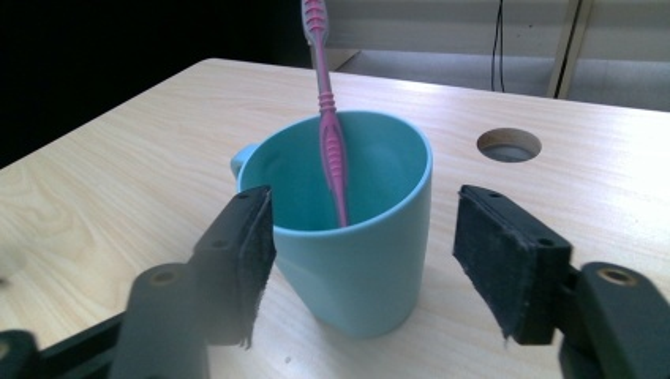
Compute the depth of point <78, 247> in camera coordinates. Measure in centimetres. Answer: 30.3 cm
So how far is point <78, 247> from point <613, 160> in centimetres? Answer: 44.7 cm
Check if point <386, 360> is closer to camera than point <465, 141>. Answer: Yes
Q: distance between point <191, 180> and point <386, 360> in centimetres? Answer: 25.7 cm
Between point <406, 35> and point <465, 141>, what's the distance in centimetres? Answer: 128.0 cm
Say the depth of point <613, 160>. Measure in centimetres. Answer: 25.6 cm
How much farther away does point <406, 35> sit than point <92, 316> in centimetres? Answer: 117.8 cm
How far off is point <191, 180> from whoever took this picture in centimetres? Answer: 34.5 cm
